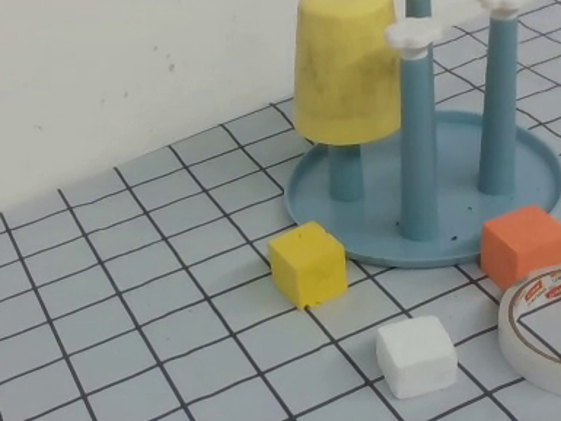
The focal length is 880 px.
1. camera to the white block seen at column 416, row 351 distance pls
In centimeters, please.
46.5 cm.
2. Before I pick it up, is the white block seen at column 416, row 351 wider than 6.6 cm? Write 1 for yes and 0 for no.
0
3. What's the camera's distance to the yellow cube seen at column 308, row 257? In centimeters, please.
52.9 cm.
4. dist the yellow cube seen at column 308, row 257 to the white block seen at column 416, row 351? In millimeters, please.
98 mm.
